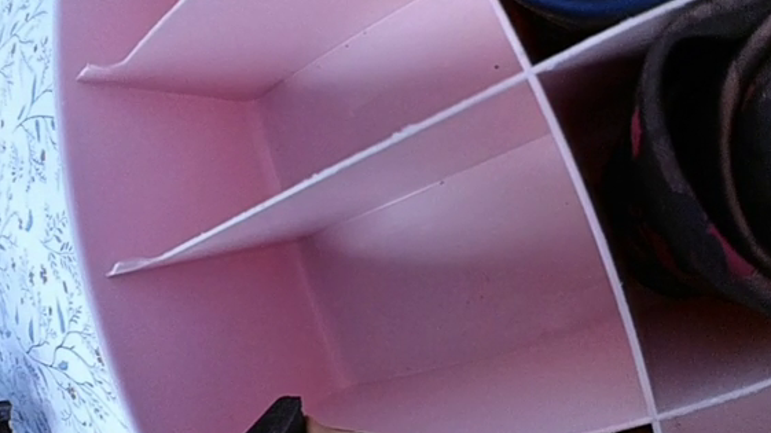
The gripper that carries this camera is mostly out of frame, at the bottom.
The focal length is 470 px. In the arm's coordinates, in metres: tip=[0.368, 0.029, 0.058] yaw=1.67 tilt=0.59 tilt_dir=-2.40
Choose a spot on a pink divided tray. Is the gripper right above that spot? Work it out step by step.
Pink divided tray: at (390, 271)
Going straight down, the gripper lands at: (434, 418)
Offset right in the image ≈ -0.034 m
Offset up in the image ≈ 0.023 m
Image right, in the arm's axes = (cos(yaw), sin(yaw)) = (cos(1.67), sin(1.67)) = (-0.099, 0.995)
Image up, in the arm's axes = (-sin(yaw), cos(yaw)) = (-0.995, -0.099)
Move = offset right · image right + offset up · image up = -0.034 · (-0.099, 0.995) + 0.023 · (-0.995, -0.099) = (-0.020, -0.036) m
Goal = tip + move = (0.368, 0.029) + (-0.020, -0.036) = (0.348, -0.007) m
Distance to move = √((-0.020)² + (-0.036)²) = 0.041 m
Lined up (within 0.02 m)? 0.041 ≥ 0.02, so no
